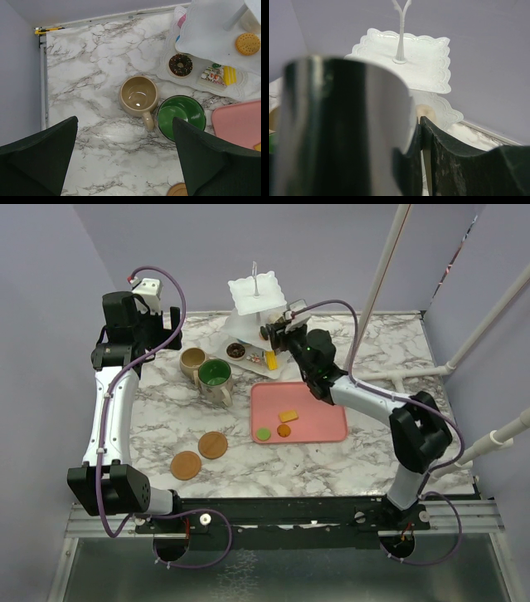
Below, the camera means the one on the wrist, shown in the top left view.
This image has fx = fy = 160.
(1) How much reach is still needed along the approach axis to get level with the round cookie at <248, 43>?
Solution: About 22.1 centimeters along the axis.
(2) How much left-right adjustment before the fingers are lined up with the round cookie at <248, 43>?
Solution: 25.0 centimeters right, more or less.
